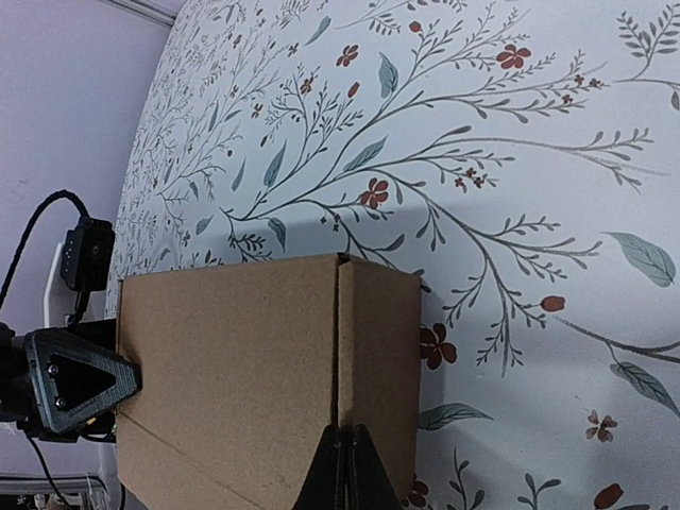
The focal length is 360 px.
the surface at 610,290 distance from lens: 9.2 centimetres
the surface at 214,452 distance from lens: 12.6 centimetres
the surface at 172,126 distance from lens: 41.4 centimetres
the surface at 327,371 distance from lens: 9.9 centimetres
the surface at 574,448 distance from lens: 8.9 centimetres
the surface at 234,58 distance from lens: 31.6 centimetres
